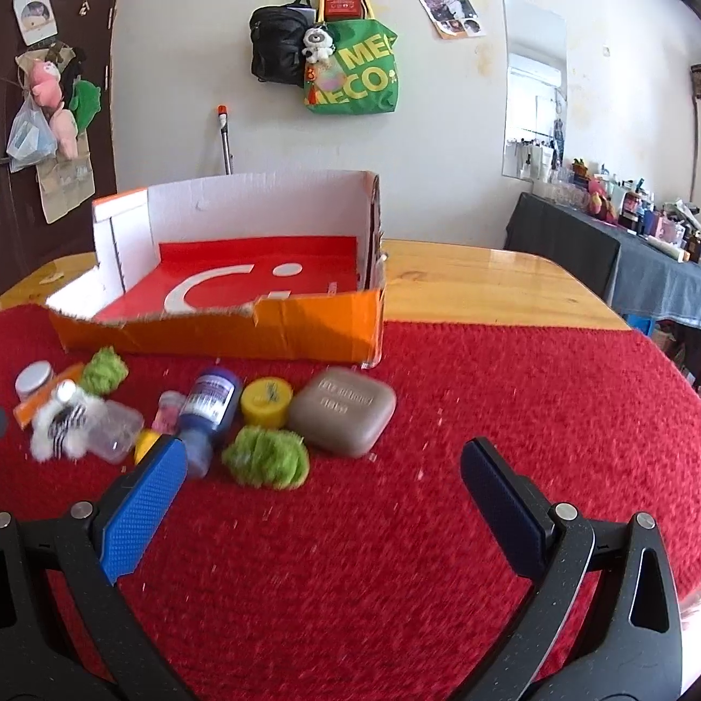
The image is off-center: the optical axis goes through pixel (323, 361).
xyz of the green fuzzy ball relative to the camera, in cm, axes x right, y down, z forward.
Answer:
(-2.3, 4.9, 13.4)
